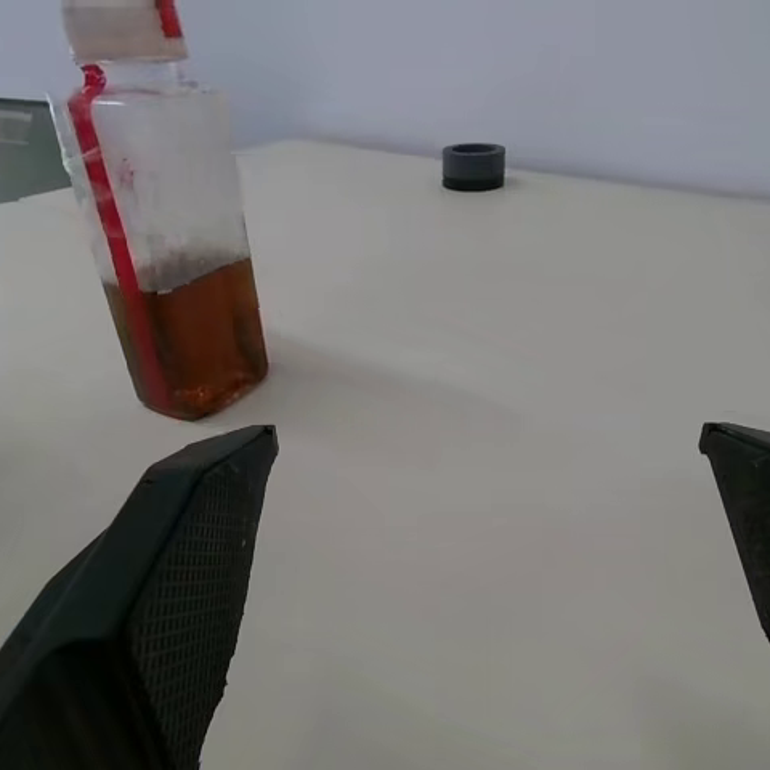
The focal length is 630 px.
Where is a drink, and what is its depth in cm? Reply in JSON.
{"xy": [204, 321], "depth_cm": 26.6}
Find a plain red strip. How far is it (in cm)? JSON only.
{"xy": [79, 105], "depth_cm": 21.5}
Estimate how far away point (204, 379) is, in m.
0.275
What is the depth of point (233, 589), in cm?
8.0
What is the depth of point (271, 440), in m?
0.100
